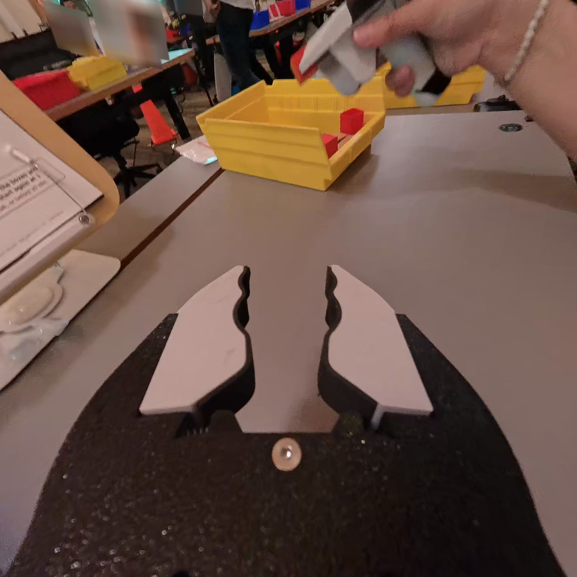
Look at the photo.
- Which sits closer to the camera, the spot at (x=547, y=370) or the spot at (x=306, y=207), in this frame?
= spot at (x=547, y=370)
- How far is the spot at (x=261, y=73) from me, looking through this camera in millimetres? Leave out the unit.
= 3076
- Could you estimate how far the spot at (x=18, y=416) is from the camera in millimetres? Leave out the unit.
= 259
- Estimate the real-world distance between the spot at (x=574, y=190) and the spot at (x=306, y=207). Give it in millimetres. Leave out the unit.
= 356
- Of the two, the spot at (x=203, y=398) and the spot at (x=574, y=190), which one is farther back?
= spot at (x=574, y=190)
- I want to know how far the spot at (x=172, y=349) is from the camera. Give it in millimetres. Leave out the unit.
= 77
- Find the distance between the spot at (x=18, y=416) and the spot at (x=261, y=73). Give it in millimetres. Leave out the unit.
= 4024
